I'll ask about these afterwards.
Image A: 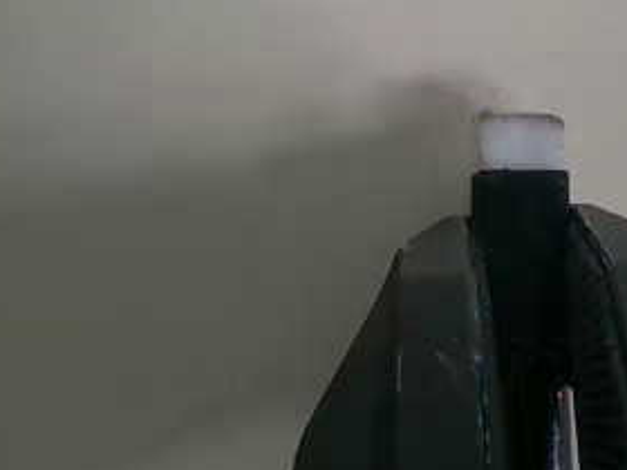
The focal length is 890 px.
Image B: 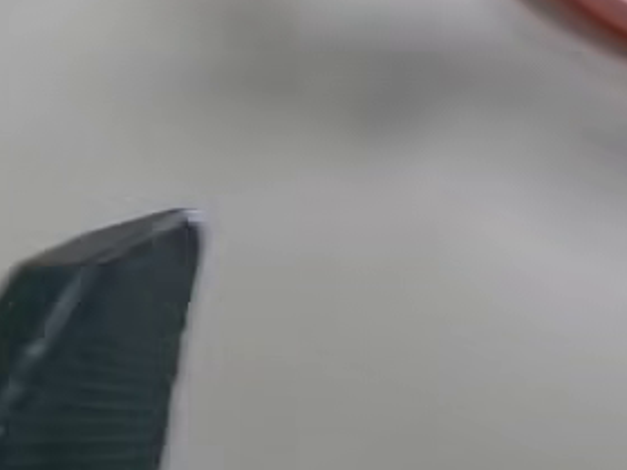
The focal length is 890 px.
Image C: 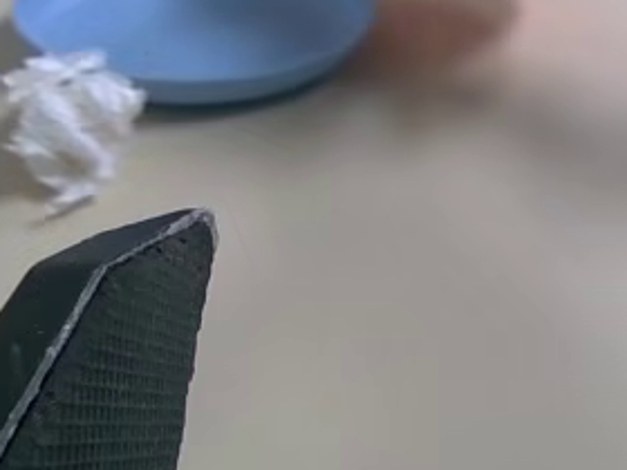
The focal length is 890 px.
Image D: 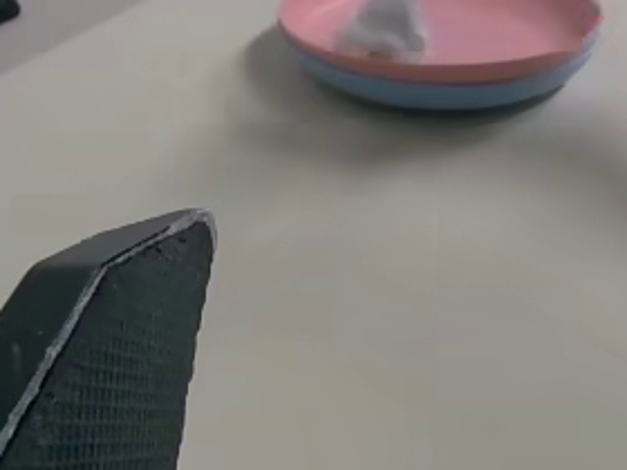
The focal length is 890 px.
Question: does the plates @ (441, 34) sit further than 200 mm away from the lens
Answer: Yes.

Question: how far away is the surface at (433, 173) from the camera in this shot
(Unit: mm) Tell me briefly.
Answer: 417 mm, roughly.

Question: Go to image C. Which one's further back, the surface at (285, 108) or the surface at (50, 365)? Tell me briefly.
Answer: The farther one is the surface at (285, 108).

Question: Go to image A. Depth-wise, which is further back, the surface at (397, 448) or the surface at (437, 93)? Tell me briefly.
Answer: The more distant is the surface at (437, 93).

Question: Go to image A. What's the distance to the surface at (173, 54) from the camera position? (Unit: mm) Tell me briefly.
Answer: The surface at (173, 54) sits about 108 mm away.

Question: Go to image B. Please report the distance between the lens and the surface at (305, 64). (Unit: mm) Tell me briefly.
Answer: Somewhere near 350 mm.

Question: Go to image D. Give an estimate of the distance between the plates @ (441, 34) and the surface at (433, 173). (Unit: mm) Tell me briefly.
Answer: About 156 mm apart.

